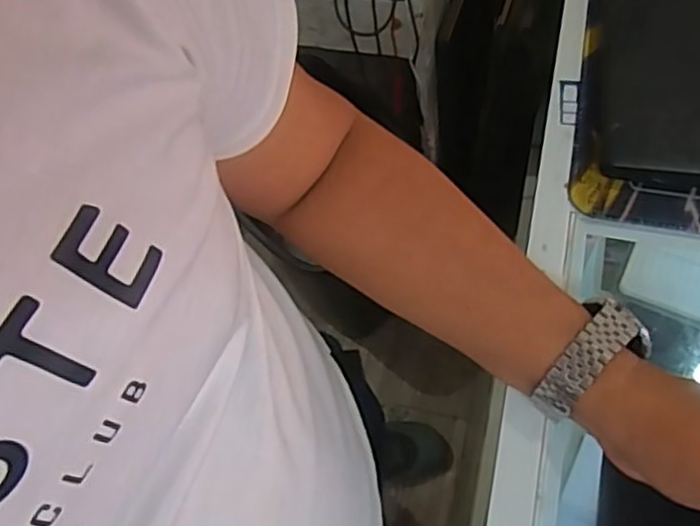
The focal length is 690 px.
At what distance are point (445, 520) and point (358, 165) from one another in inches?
43.98

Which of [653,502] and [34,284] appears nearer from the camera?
[34,284]

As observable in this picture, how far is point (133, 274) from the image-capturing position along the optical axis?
0.231 m

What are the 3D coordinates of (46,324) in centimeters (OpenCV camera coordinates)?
(-8.6, 1.6, 20.7)

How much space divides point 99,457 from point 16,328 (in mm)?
64

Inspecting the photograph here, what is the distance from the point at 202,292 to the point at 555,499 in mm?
254

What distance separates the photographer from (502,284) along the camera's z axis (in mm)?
389

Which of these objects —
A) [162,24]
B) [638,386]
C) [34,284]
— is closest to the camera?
[34,284]

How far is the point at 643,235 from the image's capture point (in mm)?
450

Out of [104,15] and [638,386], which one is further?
[638,386]

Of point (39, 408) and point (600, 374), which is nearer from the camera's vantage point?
point (39, 408)

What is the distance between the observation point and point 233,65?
284mm

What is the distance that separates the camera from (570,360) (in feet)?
1.215

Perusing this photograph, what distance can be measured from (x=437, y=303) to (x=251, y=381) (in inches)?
4.98

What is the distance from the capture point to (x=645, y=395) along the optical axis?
1.141 ft

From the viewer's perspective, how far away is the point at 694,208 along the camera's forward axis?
0.446 metres

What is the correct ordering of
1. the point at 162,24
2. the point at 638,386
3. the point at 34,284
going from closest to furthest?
the point at 34,284 → the point at 162,24 → the point at 638,386

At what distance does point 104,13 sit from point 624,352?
0.302 metres

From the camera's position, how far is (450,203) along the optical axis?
410 millimetres

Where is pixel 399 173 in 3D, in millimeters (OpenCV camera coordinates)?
(32, -56, 415)

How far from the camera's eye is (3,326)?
198mm

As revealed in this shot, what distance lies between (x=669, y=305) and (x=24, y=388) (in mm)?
554

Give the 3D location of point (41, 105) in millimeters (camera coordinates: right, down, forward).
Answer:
(-86, -45, 196)
